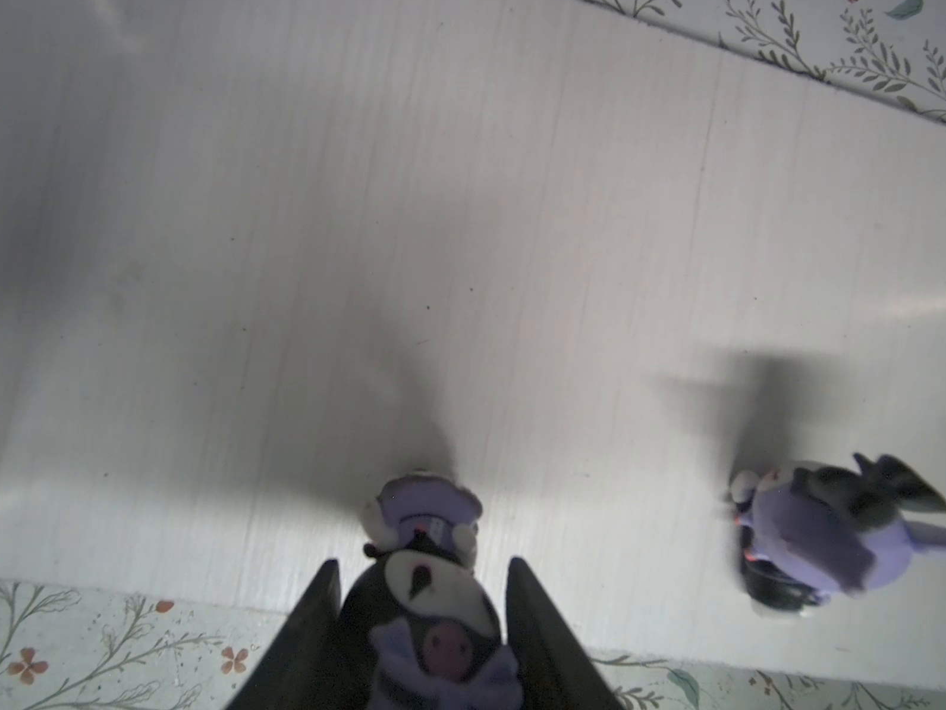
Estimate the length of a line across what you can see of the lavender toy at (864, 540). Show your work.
True size ≈ 3.0 cm
Edge pixels: (854, 472), (872, 589)
Size in pixels = √((872 - 854)² + (589 - 472)²) = 118 px
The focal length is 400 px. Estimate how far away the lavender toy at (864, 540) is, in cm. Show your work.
Distance = focal length · true size / size in pixels = 400 · 3.0 / 118 = 10.2 cm
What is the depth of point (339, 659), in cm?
7.7
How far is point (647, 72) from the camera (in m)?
0.136
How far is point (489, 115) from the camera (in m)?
0.129
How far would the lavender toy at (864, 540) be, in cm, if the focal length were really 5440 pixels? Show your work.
Distance = focal length · true size / size in pixels = 5440 · 3.0 / 118 = 138.3 cm
